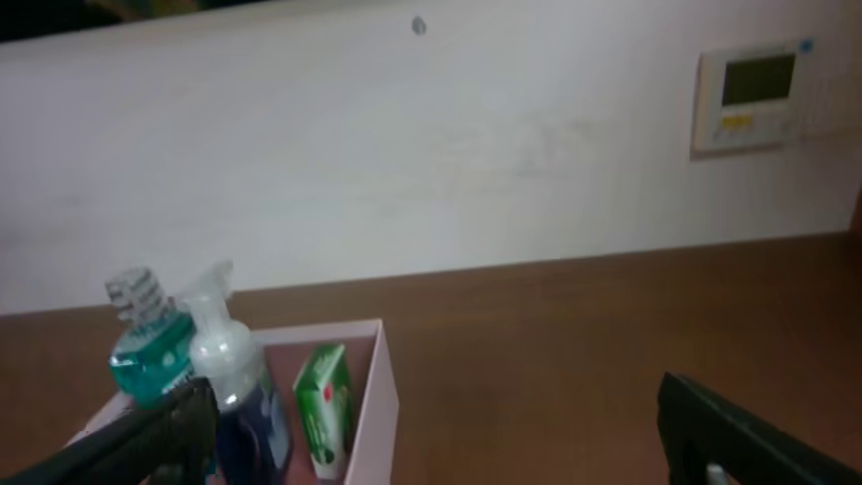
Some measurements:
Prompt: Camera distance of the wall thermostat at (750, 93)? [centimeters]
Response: 53.9 centimeters.

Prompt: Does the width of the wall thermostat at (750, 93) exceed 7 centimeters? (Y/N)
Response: Y.

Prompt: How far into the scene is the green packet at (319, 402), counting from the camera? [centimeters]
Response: 30.9 centimeters.

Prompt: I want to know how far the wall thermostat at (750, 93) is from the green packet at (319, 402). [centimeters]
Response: 61.0 centimeters.

